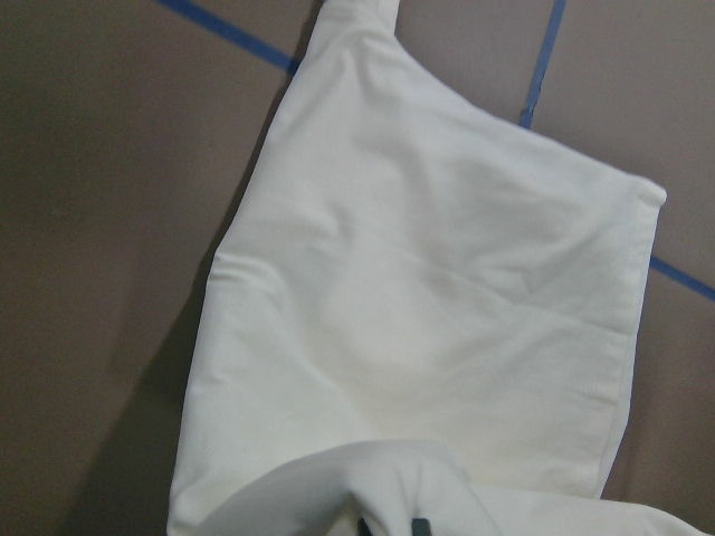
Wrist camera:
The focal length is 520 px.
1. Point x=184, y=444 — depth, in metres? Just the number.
0.275
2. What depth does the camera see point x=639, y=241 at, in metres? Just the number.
0.403
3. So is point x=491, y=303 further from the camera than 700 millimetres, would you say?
No
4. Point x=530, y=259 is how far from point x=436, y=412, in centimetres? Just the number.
12.6
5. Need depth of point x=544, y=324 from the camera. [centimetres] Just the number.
37.4
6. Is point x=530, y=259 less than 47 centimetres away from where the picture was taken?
Yes
